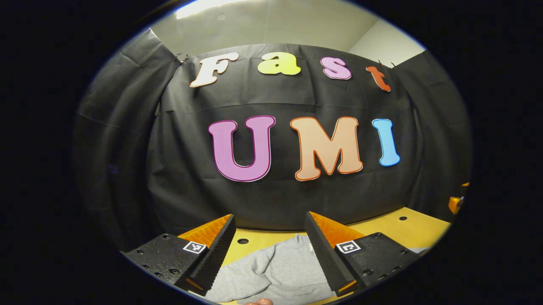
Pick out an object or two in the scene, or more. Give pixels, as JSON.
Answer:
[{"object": "grey long-sleeved garment", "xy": [275, 271]}, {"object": "wooden table", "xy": [382, 231]}]

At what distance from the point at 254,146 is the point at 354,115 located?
0.500 meters

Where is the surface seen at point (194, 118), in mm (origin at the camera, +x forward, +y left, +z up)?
(572, 377, 203)

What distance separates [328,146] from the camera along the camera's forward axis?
1.774ft

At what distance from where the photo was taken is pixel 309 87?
1.845ft

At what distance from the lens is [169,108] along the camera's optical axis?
21.46 inches

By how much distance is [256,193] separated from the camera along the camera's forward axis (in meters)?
0.562

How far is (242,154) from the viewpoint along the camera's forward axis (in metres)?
0.559

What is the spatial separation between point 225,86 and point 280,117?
0.344 m

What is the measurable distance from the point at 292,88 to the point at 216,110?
1.222 feet

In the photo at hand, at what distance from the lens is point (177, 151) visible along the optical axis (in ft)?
1.824

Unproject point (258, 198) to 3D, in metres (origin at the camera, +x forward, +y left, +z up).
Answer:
(0.563, 0.058, -0.220)

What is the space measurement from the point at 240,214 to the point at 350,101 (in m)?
0.824

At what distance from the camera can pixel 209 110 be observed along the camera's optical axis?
570 millimetres

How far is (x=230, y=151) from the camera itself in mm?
559
